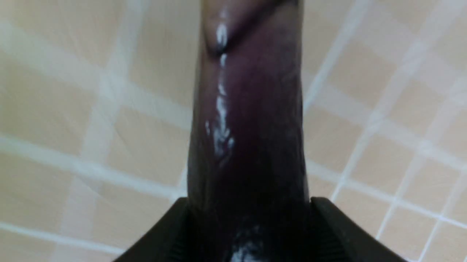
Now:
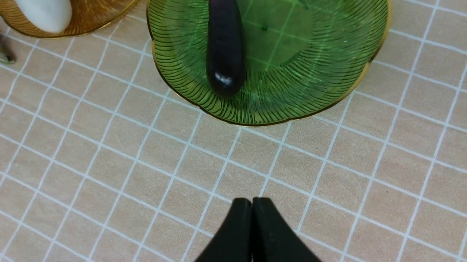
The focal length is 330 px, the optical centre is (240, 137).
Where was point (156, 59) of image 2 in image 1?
out of view
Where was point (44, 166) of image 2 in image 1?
out of view
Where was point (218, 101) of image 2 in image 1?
out of view
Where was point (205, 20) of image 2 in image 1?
out of view
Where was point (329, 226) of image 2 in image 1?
out of view
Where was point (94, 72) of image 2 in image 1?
out of view
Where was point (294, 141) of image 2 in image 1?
out of view
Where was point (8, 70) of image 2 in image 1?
out of view
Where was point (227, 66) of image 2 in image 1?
out of view
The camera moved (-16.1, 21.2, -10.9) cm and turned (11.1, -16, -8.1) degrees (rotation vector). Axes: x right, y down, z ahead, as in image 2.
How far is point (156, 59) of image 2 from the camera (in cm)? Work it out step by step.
Same point in image 1: out of view, so can't triangulate
Depth ≈ 35.4 cm
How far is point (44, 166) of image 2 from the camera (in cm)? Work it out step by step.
Same point in image 1: out of view, so can't triangulate
Depth ≈ 39.2 cm
